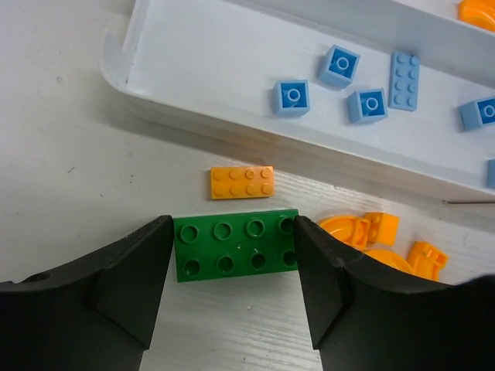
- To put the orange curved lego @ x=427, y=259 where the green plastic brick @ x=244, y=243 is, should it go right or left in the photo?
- Left
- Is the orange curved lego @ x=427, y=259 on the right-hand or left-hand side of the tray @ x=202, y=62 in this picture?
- Right
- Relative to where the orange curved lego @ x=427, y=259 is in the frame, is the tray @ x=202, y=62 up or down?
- Up
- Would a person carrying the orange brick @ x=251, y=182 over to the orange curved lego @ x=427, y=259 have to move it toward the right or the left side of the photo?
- Right
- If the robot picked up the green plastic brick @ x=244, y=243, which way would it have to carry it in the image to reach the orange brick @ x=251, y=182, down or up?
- Up
